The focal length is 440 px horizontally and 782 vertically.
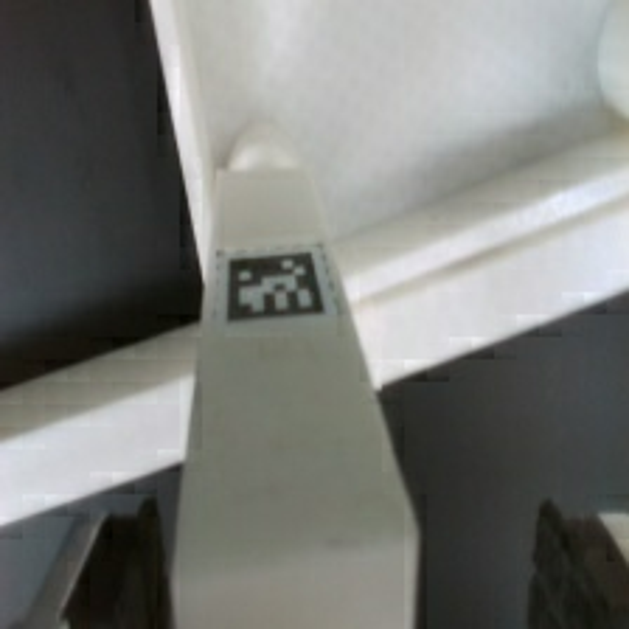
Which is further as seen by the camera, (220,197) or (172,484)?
(172,484)

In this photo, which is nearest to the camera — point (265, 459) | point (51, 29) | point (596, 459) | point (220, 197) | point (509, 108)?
point (265, 459)

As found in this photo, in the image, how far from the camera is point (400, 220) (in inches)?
7.80

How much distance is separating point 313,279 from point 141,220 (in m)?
0.12

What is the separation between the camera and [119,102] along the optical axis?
17.9 cm

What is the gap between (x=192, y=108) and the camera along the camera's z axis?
0.513 feet

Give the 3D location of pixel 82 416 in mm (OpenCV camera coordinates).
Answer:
(-92, 24, 174)

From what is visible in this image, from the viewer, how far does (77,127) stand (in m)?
0.18

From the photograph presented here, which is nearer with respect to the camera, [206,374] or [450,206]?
[206,374]

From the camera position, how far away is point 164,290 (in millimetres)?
198

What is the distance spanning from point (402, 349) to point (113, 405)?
117mm

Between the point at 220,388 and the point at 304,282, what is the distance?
0.03 m

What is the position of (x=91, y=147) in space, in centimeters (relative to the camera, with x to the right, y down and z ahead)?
(-9.3, -3.7, 18.1)

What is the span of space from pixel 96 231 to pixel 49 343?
0.04 m

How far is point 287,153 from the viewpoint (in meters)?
0.17

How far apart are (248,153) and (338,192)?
0.04m

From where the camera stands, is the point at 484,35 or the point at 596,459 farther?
the point at 596,459

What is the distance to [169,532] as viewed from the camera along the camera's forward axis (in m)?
0.22

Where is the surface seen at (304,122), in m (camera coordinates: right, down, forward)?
(-0.006, -0.045, 0.187)

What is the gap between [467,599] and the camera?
259 mm

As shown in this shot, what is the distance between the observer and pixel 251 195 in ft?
0.44

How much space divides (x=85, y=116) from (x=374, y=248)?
0.12m

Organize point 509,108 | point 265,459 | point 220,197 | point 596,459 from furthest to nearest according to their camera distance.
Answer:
point 596,459 > point 509,108 > point 220,197 > point 265,459
